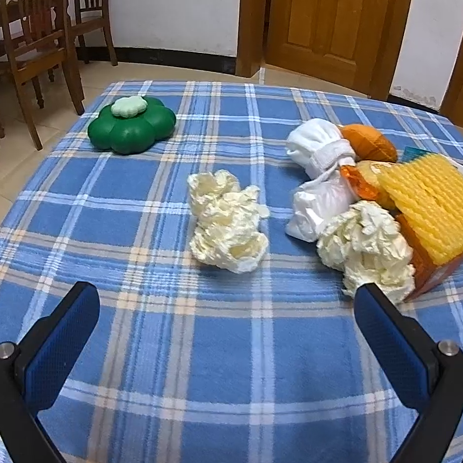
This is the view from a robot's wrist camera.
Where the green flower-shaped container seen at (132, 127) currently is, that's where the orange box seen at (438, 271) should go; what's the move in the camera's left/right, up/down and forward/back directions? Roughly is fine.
left: 9 in / up: 5 in / forward: 5 in
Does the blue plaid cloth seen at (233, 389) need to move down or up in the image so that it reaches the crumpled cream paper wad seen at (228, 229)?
up
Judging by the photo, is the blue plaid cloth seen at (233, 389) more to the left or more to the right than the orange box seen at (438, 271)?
left
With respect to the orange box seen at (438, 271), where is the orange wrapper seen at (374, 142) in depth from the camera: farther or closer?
farther
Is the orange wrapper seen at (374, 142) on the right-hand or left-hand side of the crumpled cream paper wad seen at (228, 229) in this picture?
right
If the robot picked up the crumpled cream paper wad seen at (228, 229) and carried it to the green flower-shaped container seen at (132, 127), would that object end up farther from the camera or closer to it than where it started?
farther
